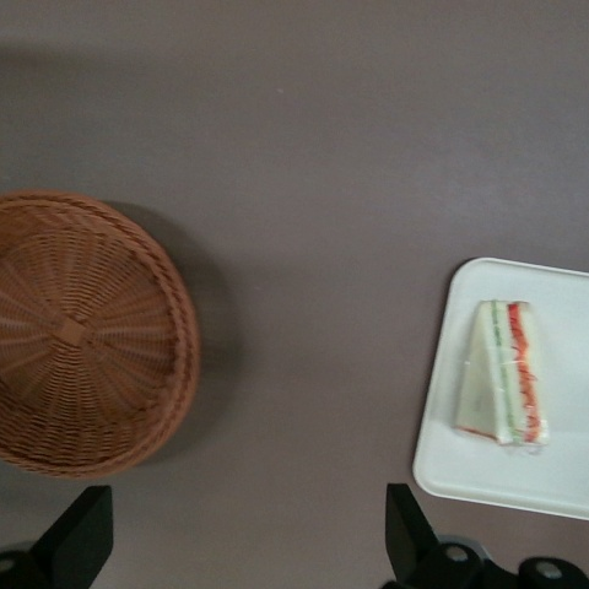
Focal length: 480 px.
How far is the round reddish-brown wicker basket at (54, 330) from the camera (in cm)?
48.3
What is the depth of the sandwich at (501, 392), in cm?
47.7
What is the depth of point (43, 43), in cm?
47.7
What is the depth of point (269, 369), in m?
0.513
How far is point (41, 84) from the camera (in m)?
0.483
